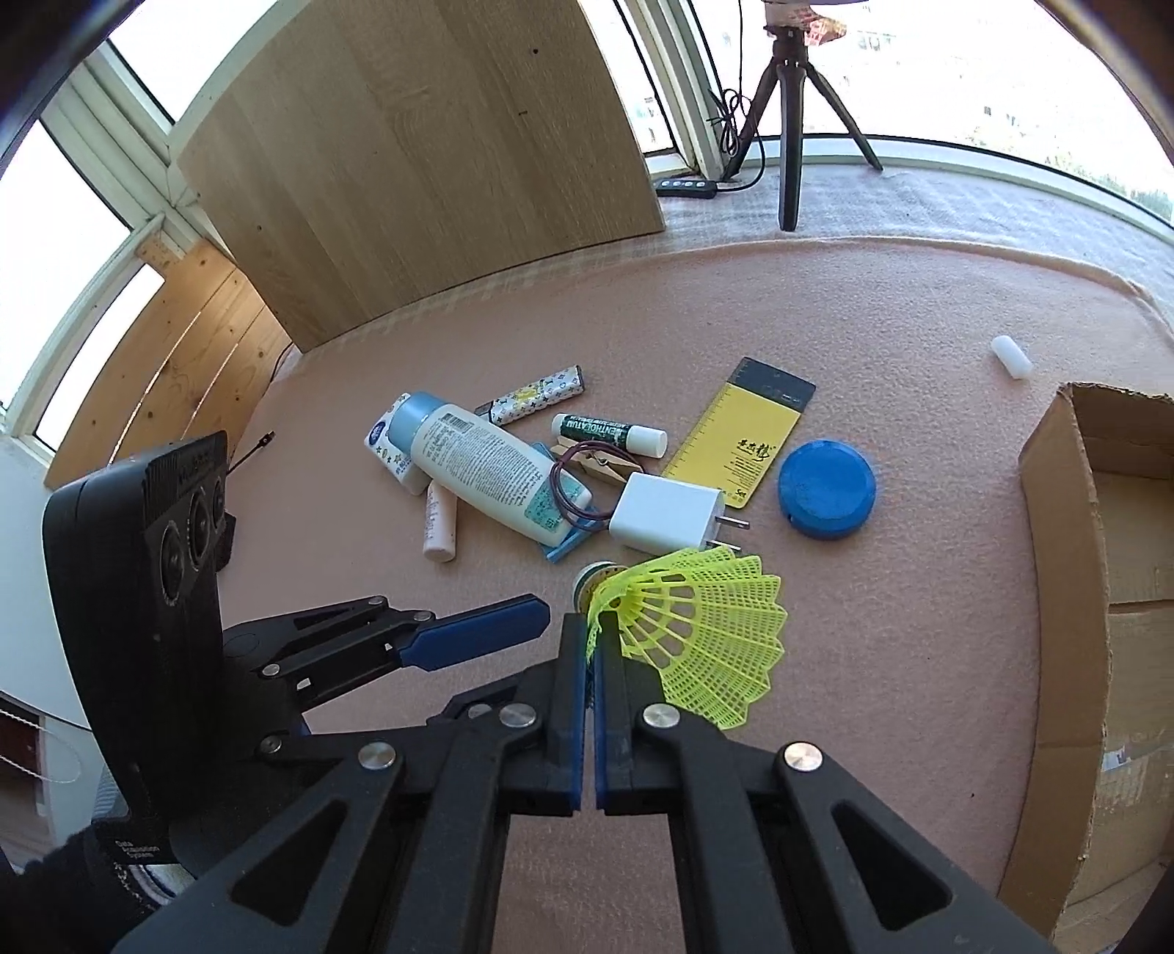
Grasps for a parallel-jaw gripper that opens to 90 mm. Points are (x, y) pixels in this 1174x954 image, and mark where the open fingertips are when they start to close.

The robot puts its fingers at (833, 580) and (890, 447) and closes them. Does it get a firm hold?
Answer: No

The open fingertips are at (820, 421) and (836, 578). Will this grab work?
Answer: Yes

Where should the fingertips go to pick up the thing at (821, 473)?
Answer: [[758, 478], [892, 508]]

